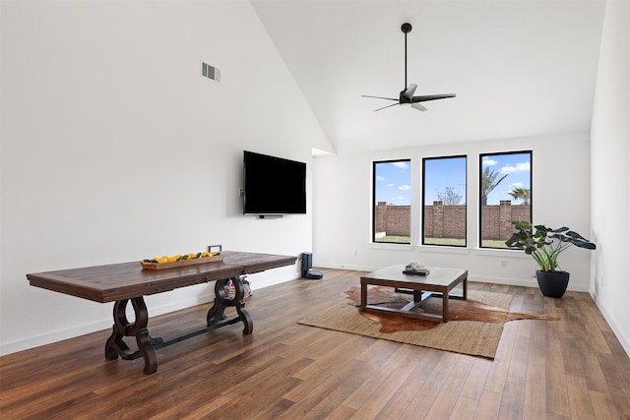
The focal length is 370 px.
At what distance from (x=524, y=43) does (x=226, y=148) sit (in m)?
3.93

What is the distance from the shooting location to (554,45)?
4.44 metres

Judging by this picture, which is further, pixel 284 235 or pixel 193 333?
pixel 284 235

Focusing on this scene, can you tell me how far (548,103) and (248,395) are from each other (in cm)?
545

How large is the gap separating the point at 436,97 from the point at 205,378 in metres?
3.63

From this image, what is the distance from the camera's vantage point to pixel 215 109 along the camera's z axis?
4.85 meters

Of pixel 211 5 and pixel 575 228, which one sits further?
pixel 575 228

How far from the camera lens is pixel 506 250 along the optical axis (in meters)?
6.11

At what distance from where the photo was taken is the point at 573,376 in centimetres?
261

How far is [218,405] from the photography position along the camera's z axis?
7.27 ft

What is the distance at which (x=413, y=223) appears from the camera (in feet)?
22.6

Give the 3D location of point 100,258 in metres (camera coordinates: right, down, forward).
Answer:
(-2.07, 0.47, 3.62)

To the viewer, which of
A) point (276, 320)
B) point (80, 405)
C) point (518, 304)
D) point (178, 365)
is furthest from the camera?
point (518, 304)

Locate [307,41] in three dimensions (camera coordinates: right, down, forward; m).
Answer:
(-0.11, -2.49, 5.52)

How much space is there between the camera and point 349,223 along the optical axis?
7.59 m

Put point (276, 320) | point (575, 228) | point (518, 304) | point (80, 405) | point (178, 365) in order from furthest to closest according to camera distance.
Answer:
point (575, 228) > point (518, 304) > point (276, 320) > point (178, 365) > point (80, 405)

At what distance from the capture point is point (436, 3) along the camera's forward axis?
4359mm

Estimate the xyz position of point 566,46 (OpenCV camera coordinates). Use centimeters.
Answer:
(298, -193, 442)

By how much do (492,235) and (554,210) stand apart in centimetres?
99

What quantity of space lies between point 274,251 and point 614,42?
477 centimetres

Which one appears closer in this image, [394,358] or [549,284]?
[394,358]

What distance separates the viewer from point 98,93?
3.60 metres

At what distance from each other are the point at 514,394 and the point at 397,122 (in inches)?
193
